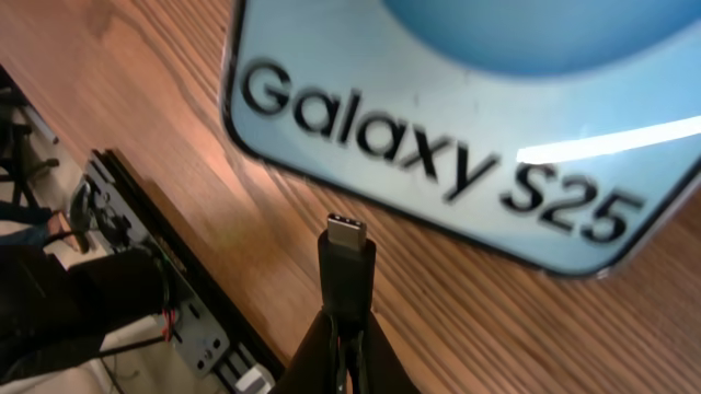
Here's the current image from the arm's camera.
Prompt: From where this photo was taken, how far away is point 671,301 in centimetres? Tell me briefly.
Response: About 17.6cm.

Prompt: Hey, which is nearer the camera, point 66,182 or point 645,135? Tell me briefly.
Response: Looks like point 645,135.

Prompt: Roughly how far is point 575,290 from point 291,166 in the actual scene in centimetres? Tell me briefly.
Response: Somewhere around 19.9cm.

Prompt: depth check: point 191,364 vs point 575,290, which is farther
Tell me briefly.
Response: Point 191,364 is the farther one.

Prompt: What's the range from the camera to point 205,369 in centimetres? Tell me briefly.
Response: Its depth is about 30.2cm.

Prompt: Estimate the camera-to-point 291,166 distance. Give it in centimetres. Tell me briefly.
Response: About 6.1cm.

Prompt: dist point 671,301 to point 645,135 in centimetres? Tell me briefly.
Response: Looks like 18.9cm.

